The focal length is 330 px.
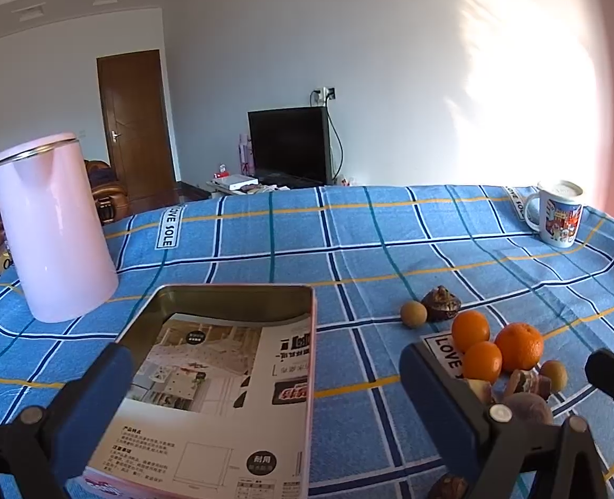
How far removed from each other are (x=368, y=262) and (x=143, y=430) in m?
0.323

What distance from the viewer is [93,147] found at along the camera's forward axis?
10.775ft

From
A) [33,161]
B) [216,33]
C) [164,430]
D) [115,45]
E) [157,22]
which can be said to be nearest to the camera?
[164,430]

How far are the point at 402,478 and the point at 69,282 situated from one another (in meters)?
0.377

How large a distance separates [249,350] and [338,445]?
12.0 centimetres

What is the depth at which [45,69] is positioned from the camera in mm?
2500

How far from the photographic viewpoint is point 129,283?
383mm

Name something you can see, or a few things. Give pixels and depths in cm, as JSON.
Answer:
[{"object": "smooth tapered pale-pink kettle", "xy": [53, 231], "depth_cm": 27.5}]

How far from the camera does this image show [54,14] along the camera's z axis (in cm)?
215.5

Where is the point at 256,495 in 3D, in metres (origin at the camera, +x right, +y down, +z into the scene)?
(-0.024, 0.144, 0.147)

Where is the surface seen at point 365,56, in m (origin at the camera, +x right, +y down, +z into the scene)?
(0.328, -0.978, 1.425)

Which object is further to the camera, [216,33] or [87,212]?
[216,33]

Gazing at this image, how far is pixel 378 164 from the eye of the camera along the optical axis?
5.342ft

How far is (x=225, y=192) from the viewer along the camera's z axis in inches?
90.01

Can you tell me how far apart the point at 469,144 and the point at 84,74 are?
4.209 metres

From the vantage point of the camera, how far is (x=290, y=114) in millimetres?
1783

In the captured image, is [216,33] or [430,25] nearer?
[430,25]

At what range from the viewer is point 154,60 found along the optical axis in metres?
3.492
